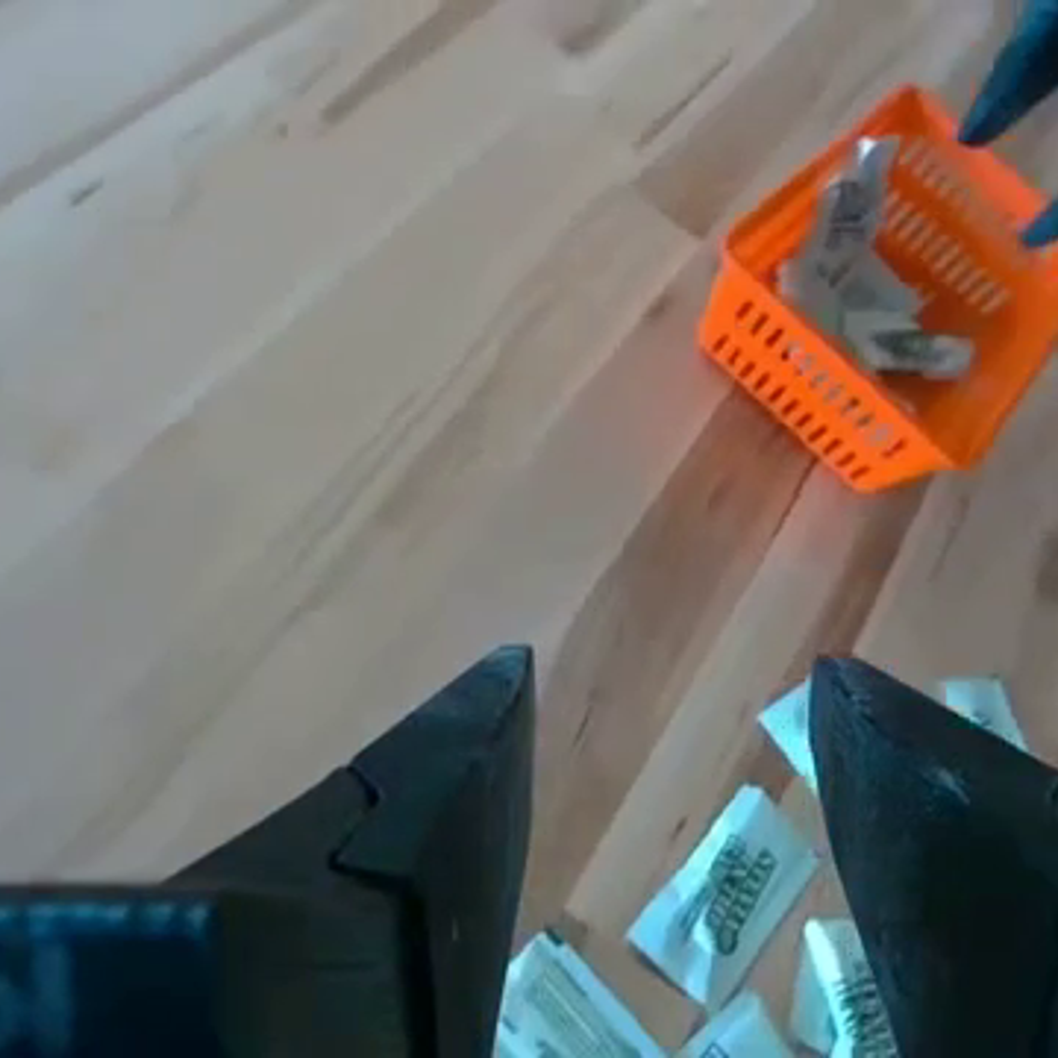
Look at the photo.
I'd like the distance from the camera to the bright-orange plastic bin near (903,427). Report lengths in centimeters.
31.8
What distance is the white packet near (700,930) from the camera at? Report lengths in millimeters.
279
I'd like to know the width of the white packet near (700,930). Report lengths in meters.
0.034
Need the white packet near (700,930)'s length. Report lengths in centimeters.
6.0
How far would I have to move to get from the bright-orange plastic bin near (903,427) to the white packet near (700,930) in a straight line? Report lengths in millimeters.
173
